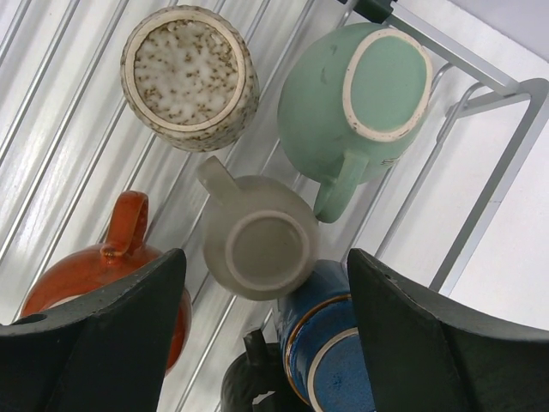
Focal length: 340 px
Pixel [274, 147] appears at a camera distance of 25.3 cm.
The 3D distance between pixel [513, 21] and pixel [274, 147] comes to 19.9 cm.
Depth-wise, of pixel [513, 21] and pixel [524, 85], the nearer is pixel [524, 85].
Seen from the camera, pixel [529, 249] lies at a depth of 28.9 cm.
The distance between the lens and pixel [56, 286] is 15.6 cm.
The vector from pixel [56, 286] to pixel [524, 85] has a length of 26.8 cm.
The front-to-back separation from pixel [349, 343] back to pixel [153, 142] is 9.9 cm.
